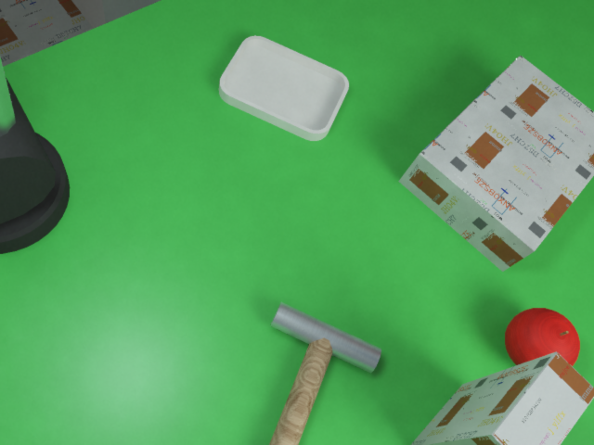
The range from the camera to the surface at (565, 184) is six hundred fifty-one millimetres.
The distance from the camera to the tray at (283, 88) is seven hundred seven millimetres.
Between the hammer at (315, 365) and the box at (511, 163), the nearer to the camera turns out to be the hammer.
Measured from the camera, the surface at (488, 381) is five hundred thirty-one millimetres away.
The Euclidean distance from the box at (511, 163) to the hammer at (315, 365) measures three hundred eighteen millimetres.
A straight line from the surface at (264, 372) to the tray at (283, 88) would be three hundred forty-eight millimetres long.
